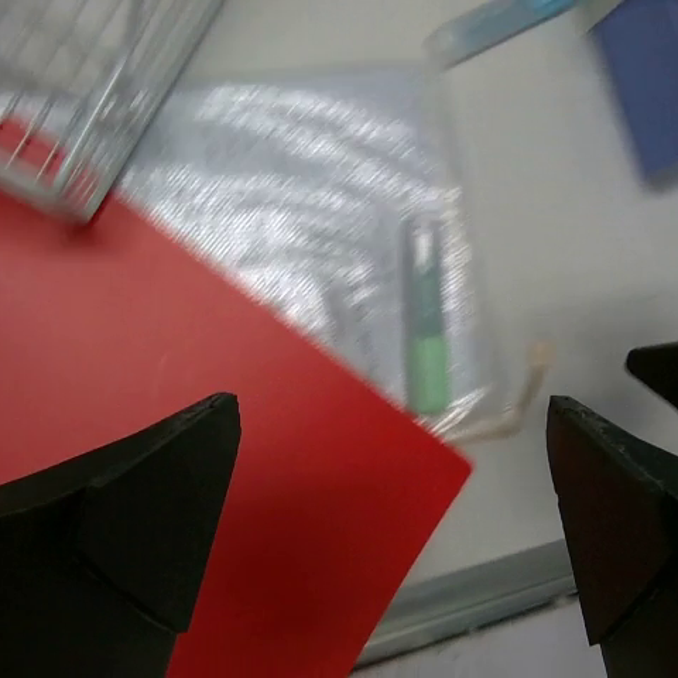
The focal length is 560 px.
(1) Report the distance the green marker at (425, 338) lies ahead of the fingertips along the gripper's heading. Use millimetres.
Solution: 130 millimetres
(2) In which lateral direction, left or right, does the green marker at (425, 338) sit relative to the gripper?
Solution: Right
